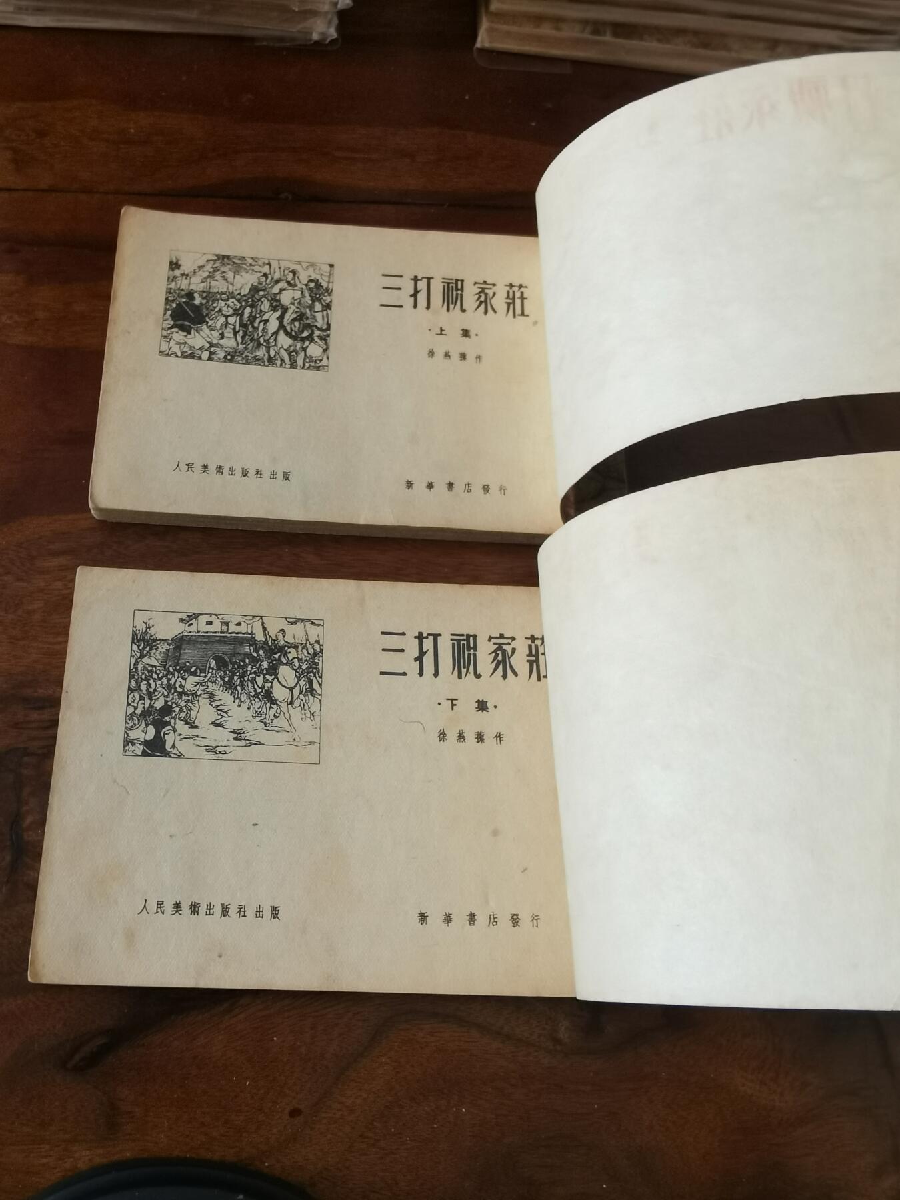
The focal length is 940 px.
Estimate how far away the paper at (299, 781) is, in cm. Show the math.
Opposite edges: (50, 781), (555, 781)
Actual size ≈ 13.0 cm
Size in the image = 555 − 50 = 505 px
Depth = focal length × actual size ÷ size in the image = 940 × 13.0 ÷ 505 = 24.2 cm
